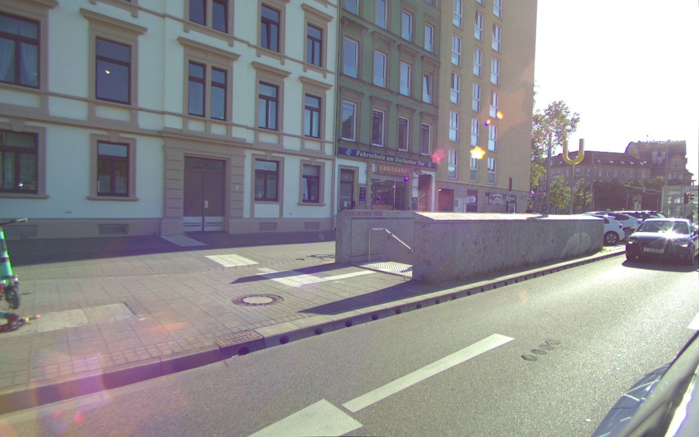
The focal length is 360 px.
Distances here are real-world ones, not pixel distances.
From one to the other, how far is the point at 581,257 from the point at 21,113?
58.8ft

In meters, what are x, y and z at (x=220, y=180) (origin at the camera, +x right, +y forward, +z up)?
(-5.42, 15.81, 1.41)

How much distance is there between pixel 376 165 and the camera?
21534mm

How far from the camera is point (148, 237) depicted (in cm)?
1289

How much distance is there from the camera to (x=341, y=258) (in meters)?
9.02

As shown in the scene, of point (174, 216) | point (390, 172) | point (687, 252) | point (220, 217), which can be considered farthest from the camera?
point (390, 172)

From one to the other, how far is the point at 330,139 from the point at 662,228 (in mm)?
14141

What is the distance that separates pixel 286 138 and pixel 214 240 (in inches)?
268

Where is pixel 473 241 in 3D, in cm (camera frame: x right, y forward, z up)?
(282, 793, -58)

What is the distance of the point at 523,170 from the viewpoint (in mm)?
34092

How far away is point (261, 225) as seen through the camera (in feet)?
56.3

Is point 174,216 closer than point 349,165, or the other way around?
point 174,216

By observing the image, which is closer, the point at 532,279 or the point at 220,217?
the point at 532,279

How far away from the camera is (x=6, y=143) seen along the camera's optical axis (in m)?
11.7

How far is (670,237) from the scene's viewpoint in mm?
11281

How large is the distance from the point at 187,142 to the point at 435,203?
55.7ft

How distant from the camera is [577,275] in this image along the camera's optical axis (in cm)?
883

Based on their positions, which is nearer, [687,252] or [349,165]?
[687,252]

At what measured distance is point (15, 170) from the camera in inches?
452

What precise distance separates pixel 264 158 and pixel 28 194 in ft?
28.3

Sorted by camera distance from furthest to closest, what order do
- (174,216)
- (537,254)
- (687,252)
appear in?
(174,216) → (687,252) → (537,254)

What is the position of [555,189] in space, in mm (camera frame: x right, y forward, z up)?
(25866, 44429, 2877)

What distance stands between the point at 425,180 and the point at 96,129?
17648 mm
